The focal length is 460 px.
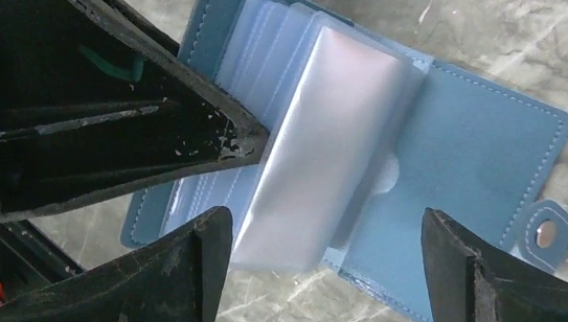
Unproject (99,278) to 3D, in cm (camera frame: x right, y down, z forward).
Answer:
(-3.7, 2.4, 9.8)

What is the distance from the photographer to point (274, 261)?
175 millimetres

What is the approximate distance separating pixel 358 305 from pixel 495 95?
4.65 inches

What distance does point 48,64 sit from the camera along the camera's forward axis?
0.417 feet

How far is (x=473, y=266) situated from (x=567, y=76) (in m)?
0.109

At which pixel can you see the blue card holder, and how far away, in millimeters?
[487,150], 174 millimeters

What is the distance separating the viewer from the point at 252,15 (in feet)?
0.474

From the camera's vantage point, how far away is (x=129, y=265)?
106 millimetres

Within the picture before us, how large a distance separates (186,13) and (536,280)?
0.708 ft

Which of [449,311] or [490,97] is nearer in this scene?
[449,311]

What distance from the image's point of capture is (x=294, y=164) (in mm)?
160

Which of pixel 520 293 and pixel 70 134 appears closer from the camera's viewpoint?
pixel 520 293

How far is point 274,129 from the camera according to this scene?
15.7 centimetres

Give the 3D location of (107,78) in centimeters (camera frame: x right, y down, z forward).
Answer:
(-4.9, -2.3, 13.4)

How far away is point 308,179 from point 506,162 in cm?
8.0

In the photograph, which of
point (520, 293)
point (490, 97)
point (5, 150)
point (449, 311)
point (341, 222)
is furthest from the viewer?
point (341, 222)

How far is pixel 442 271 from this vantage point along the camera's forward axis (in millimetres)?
112

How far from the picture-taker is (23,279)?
0.345m
